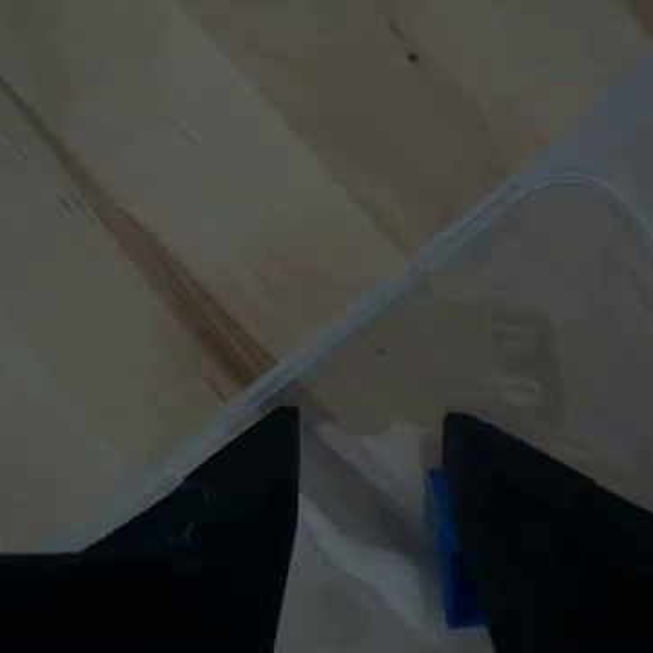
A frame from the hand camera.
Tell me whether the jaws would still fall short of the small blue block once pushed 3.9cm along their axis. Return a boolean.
False

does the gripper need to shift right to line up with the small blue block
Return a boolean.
True

